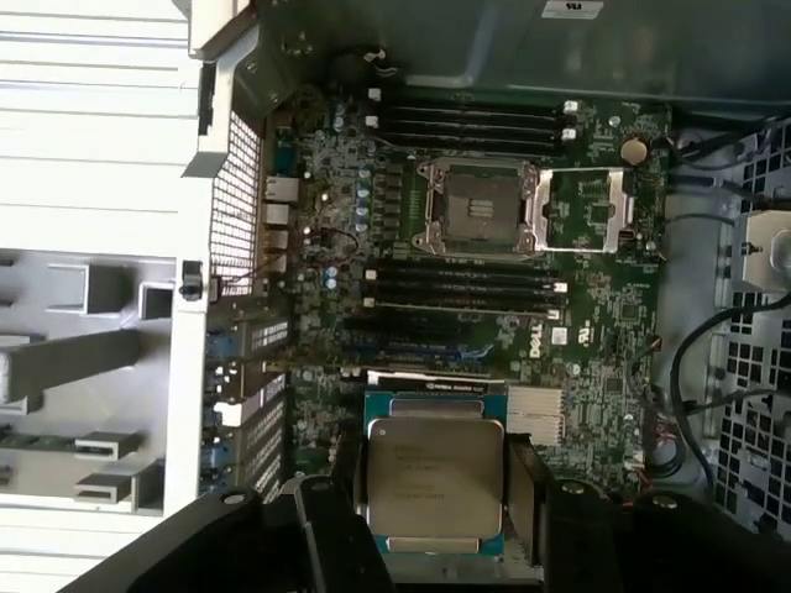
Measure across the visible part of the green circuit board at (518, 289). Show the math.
Actual size ≈ 29.2 cm
Opposite edges: (287, 277), (657, 297)
Size in the image = √((657 − 287)² + (297 − 277)²) = 371 px
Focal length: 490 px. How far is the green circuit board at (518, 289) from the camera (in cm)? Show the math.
Depth = focal length × actual size ÷ size in the image = 490 × 29.2 ÷ 371 = 38.6 cm
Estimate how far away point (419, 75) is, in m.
0.37
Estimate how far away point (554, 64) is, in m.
0.34
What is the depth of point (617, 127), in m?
0.38
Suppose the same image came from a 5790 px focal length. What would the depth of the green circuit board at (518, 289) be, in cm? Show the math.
Depth = focal length × actual size ÷ size in the image = 5790 × 29.2 ÷ 371 = 455.7 cm
